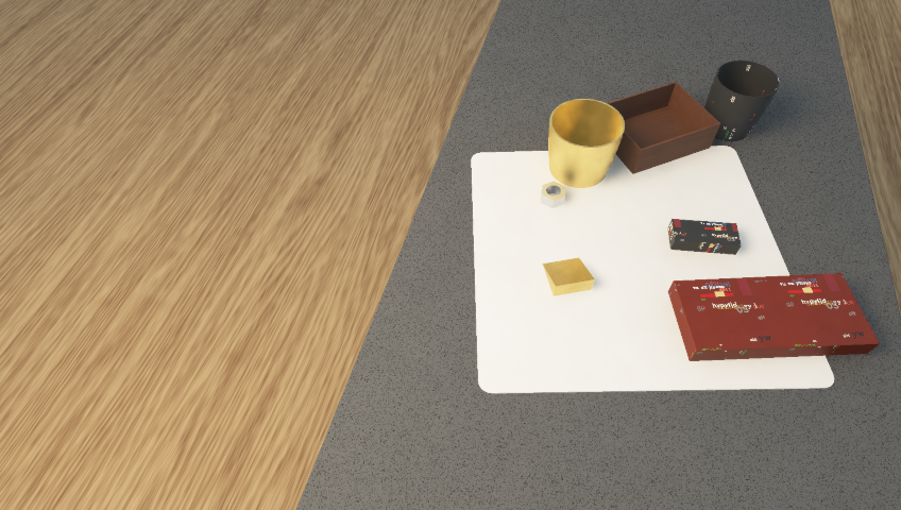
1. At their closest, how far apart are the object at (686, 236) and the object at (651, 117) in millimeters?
105 millimetres
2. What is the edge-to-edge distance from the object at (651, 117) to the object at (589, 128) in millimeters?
17 millimetres
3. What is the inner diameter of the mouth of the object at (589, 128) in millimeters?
95 millimetres
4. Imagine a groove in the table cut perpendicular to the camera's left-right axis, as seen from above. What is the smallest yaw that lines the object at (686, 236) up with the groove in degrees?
79°
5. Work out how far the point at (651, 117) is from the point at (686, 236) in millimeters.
254 millimetres
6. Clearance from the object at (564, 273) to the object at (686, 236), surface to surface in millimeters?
119 millimetres
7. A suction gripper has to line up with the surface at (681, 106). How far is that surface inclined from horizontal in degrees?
90°
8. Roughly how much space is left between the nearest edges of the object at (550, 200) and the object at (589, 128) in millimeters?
15 millimetres
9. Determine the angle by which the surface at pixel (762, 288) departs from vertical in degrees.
90°
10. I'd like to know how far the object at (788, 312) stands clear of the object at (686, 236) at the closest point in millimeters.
51 millimetres
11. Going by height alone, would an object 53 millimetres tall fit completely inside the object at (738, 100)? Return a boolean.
true
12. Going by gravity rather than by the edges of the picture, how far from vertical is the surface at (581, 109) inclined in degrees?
3°
